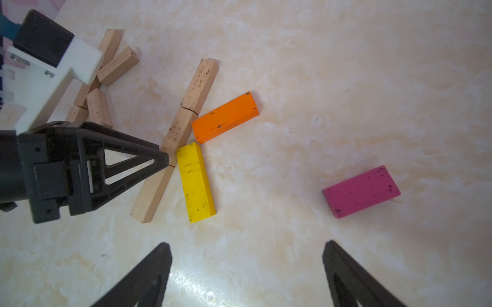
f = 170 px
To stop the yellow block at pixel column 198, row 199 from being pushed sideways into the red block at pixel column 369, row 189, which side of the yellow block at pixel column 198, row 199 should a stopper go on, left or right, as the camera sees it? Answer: Right
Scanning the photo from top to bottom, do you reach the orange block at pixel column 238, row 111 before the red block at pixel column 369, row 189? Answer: Yes
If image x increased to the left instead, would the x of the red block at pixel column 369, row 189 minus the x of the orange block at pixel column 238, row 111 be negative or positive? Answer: Negative
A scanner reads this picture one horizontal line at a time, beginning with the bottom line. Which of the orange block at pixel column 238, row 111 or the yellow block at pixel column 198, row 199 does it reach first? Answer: The yellow block
